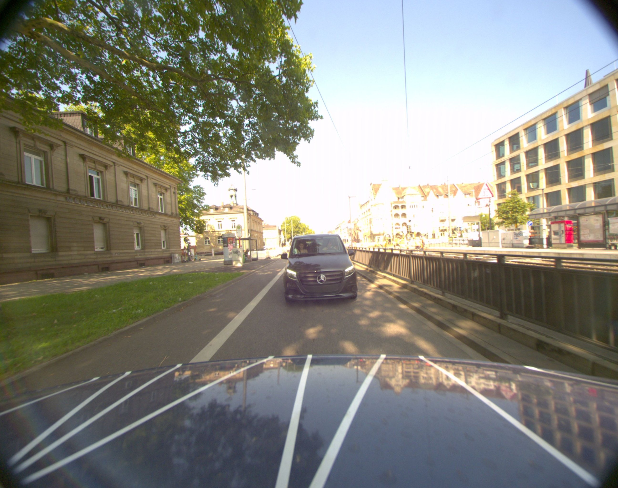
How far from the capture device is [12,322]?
15.7ft

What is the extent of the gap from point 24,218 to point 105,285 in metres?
6.57

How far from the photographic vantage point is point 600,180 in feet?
86.9

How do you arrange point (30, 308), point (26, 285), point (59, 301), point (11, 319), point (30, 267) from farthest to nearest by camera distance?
1. point (30, 267)
2. point (26, 285)
3. point (59, 301)
4. point (30, 308)
5. point (11, 319)

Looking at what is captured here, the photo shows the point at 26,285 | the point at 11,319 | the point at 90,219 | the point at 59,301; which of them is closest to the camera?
the point at 11,319

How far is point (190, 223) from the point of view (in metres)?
32.2

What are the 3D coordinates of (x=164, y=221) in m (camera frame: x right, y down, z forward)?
(-15.41, -2.68, 22.96)

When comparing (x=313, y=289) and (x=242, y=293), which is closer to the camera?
(x=313, y=289)

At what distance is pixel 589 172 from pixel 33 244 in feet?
178

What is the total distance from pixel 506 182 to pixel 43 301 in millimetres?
56444

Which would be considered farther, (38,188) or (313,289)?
(38,188)

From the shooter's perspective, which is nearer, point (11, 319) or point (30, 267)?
point (11, 319)

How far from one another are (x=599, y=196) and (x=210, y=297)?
44337mm

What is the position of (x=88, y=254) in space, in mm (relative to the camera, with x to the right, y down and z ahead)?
(-15289, 567, 14977)

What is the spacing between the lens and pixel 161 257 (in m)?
22.1

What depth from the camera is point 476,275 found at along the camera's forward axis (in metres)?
3.58

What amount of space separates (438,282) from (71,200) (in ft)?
68.4

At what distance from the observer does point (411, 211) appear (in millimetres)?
79325

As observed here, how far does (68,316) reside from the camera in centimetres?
541

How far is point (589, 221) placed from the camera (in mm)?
13800

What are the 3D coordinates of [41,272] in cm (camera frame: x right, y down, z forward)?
(-1525, 146, 1232)

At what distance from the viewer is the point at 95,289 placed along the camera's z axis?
9573 millimetres

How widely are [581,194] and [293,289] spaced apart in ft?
143
